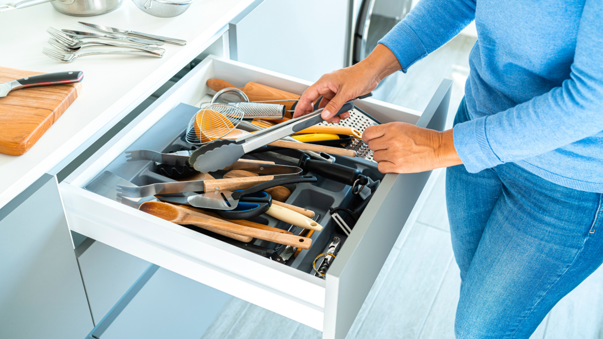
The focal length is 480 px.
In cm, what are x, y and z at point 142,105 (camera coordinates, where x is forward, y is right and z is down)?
(117, -39, -16)

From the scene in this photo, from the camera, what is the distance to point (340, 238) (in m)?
0.83

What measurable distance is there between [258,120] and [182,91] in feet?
0.58

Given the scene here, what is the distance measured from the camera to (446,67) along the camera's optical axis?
2.71 meters

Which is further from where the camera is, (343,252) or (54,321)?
(54,321)

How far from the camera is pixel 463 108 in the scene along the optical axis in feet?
3.18

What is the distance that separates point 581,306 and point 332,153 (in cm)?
115

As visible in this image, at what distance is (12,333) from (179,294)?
17.6 inches

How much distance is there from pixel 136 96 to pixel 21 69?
22 cm

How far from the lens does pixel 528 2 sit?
67cm

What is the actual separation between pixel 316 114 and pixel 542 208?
411 mm

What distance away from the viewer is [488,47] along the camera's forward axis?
0.77 meters

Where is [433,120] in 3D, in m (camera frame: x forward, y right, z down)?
(0.92, 0.25, -0.09)

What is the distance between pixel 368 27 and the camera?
1.93 metres

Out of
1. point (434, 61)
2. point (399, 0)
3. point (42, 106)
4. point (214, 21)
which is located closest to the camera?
point (42, 106)

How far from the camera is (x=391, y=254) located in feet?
5.50

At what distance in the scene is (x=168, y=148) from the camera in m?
0.94

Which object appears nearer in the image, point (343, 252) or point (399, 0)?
point (343, 252)

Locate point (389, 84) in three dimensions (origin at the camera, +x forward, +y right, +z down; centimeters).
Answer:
(231, 42, -41)

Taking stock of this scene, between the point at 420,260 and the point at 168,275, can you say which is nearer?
the point at 168,275

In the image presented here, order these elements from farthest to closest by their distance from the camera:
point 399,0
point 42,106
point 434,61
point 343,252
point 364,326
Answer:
point 434,61 > point 399,0 > point 364,326 > point 42,106 > point 343,252

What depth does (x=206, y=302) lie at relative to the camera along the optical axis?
1348 millimetres

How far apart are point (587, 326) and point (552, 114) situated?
3.70ft
